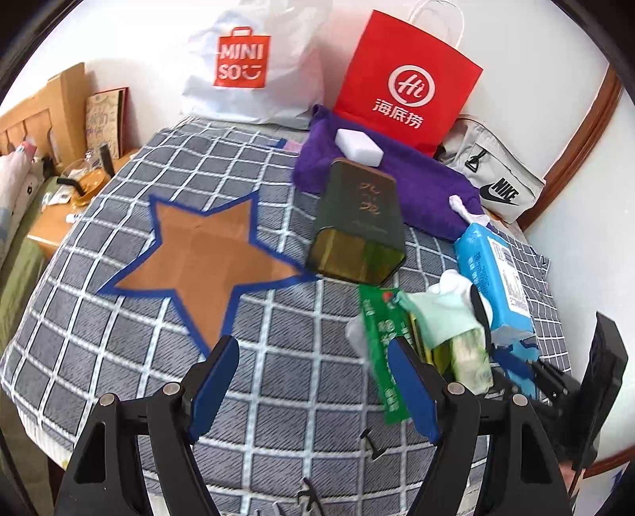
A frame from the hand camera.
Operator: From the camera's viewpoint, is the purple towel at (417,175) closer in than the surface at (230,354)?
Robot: No
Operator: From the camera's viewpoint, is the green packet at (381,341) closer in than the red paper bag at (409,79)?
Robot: Yes
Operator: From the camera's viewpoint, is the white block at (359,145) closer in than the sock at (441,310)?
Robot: No
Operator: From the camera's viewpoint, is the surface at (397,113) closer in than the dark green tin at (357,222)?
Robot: No
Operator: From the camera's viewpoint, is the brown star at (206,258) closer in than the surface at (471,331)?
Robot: No
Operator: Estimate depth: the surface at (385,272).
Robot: 9 inches or so.
